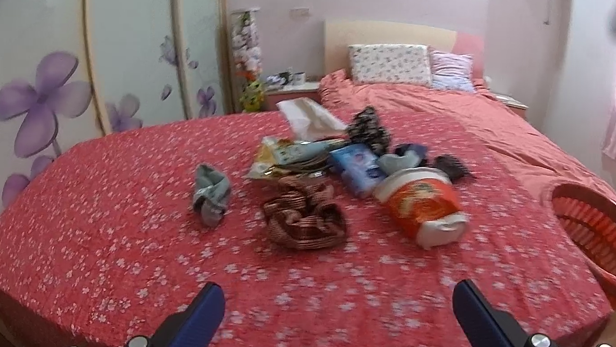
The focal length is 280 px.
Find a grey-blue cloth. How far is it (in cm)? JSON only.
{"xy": [212, 193], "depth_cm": 29.5}
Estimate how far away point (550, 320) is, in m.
0.183
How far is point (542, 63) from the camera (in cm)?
209.0
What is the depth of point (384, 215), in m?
0.305
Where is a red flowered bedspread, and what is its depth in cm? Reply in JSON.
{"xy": [117, 240], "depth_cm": 25.6}
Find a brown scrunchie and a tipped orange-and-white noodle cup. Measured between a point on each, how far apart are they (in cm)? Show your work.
Brown scrunchie: pixel (304, 217), depth ≈ 26.5 cm
Tipped orange-and-white noodle cup: pixel (420, 204), depth ≈ 25.8 cm
Offset across the image ≈ 11.3 cm
Depth offset = 26.5 − 25.8 = 0.7 cm
Total distance = √(offset across the image² + depth offset²) = √(11.3² + 0.7²) = 11.3 cm
